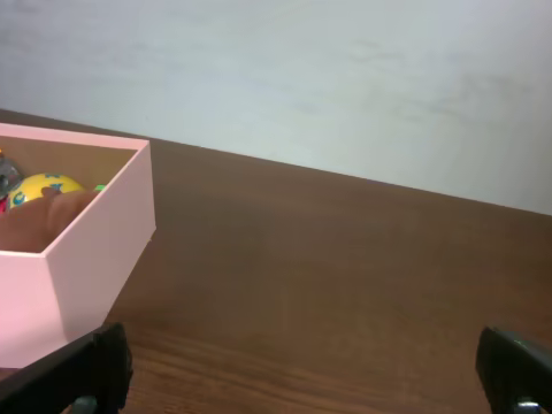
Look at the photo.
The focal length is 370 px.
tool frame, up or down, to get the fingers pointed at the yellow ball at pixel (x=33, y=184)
The gripper should go down.

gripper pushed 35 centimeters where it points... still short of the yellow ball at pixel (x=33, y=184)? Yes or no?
No

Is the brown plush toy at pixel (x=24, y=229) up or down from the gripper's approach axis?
Move down.

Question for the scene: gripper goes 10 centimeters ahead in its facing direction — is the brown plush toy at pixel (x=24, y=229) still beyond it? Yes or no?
Yes

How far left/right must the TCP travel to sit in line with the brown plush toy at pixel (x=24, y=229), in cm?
It's 21.0 centimeters left.

